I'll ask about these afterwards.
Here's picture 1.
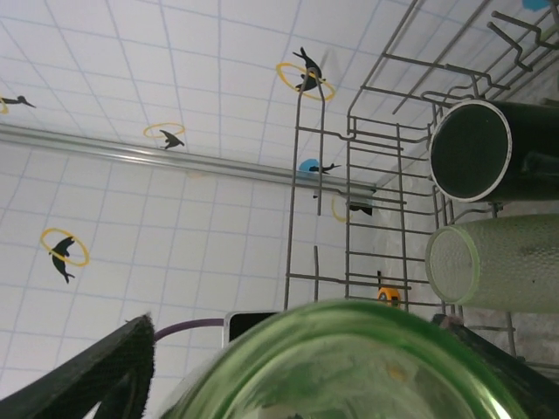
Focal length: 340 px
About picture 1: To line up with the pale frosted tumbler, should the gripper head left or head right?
right
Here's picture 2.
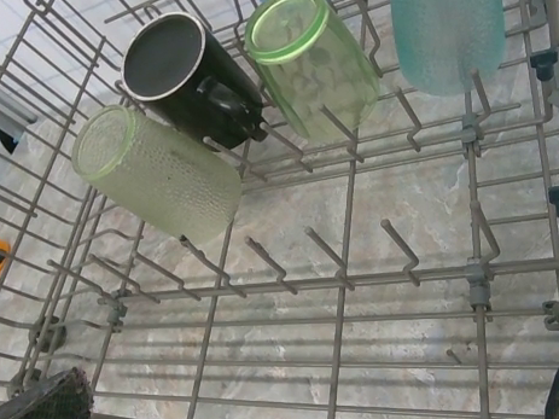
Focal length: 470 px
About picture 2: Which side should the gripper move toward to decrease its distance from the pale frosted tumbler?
left
